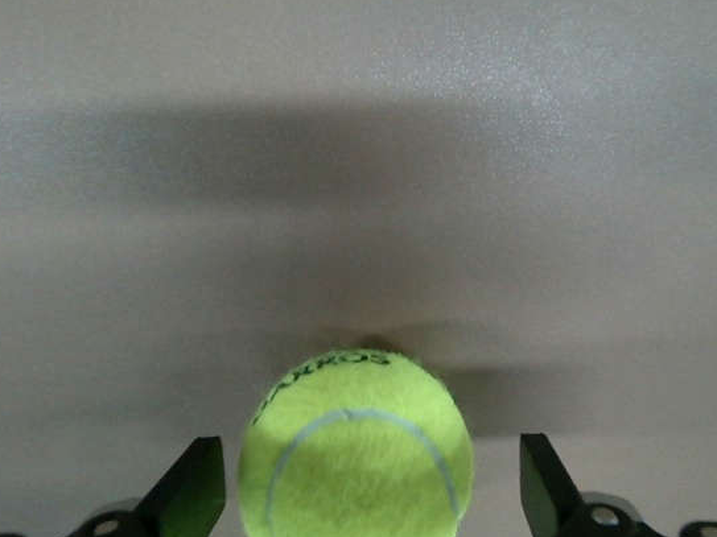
* **fingertips to the tennis ball:** 3.9 cm
